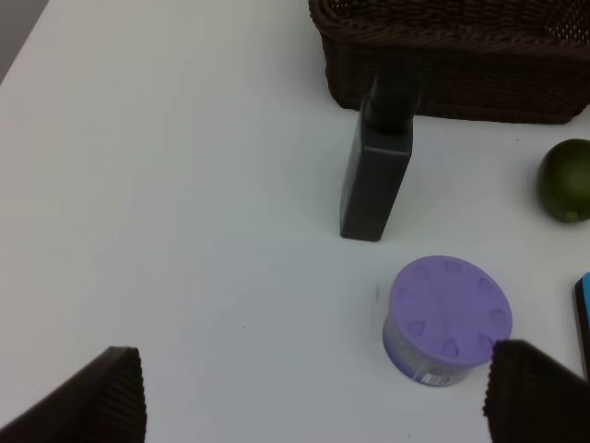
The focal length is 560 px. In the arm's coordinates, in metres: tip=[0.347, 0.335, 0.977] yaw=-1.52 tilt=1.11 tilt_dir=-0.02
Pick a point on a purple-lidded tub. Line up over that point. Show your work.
Purple-lidded tub: at (449, 318)
Spot straight below the gripper: below the picture
Offset right in the picture: about 0.114 m
Offset up in the picture: about 0.121 m
Picture right, in the arm's axes = (cos(yaw), sin(yaw)) = (cos(-1.52), sin(-1.52)) = (0.051, -0.999)
Picture up, in the arm's axes = (-sin(yaw), cos(yaw)) = (0.999, 0.051)
Move = offset right * picture right + offset up * picture up = 0.114 * (0.051, -0.999) + 0.121 * (0.999, 0.051) = (0.127, -0.108) m
Target = tip + move = (0.347, 0.335) + (0.127, -0.108) = (0.474, 0.227) m
Length of the move = sqrt(0.127^2 + (-0.108)^2) = 0.167 m
Lined up already (within 0.02 m)? 0.167 >= 0.02, so no
